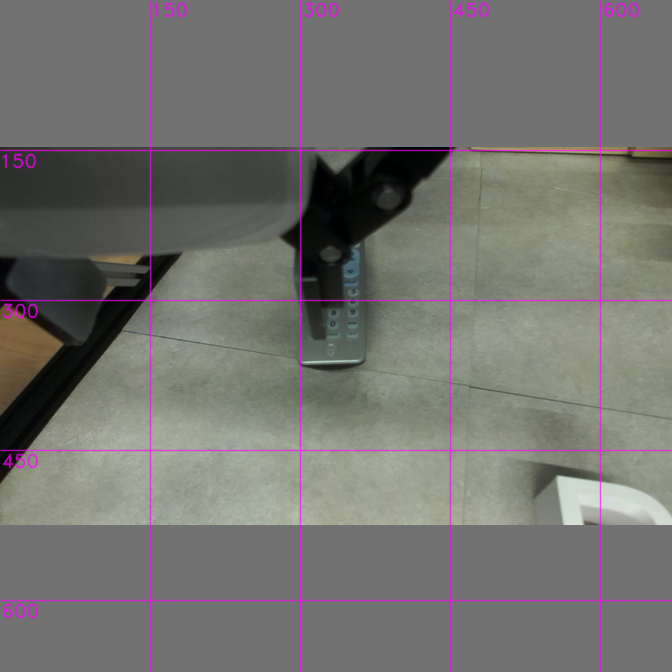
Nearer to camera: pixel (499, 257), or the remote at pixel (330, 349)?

the remote at pixel (330, 349)

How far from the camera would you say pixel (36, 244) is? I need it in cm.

about 8.0 cm

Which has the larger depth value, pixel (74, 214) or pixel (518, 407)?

pixel (518, 407)

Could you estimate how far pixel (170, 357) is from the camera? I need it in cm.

about 31.2 cm

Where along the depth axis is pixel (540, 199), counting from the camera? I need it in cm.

about 41.2 cm

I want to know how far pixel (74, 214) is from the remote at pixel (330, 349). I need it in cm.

about 20.3 cm

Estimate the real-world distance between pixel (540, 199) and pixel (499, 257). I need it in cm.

about 11.7 cm

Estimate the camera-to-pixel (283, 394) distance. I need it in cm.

about 27.8 cm

